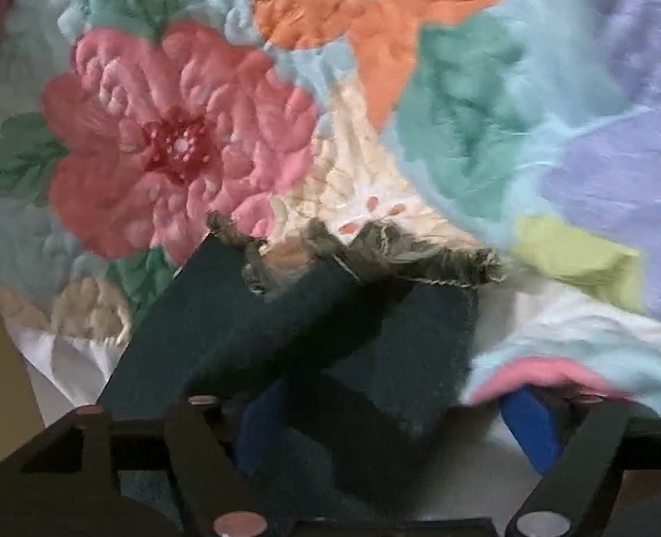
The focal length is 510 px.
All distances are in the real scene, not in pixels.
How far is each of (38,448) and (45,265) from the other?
9.67 inches

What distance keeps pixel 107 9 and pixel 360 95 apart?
153mm

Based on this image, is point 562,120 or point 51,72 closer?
point 562,120

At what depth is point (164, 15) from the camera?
25.3 centimetres

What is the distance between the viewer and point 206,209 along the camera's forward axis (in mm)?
292

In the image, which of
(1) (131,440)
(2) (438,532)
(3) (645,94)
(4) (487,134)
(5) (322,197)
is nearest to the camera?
(2) (438,532)

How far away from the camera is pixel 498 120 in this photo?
0.167 metres

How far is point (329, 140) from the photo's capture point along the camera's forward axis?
0.902ft

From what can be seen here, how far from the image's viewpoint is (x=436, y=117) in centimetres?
18.4

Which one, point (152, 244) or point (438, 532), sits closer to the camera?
point (438, 532)

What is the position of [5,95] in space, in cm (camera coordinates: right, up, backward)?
(-19.4, 9.8, -24.4)

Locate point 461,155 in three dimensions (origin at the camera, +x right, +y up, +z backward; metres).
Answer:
(0.047, 0.041, -0.180)

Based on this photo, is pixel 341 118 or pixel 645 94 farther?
pixel 341 118

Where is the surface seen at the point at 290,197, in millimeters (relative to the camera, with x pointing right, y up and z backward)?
(-23, 40, -289)

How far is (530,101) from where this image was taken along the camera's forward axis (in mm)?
153

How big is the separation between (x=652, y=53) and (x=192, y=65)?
0.228 metres

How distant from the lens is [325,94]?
272mm

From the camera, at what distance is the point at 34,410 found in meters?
0.329

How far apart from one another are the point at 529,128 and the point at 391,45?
0.088m

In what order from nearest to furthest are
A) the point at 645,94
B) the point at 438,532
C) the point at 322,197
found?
the point at 438,532
the point at 645,94
the point at 322,197

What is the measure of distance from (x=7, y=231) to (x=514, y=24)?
29.5cm

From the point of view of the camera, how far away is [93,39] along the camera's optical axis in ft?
0.799

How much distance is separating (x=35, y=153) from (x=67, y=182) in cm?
2.7
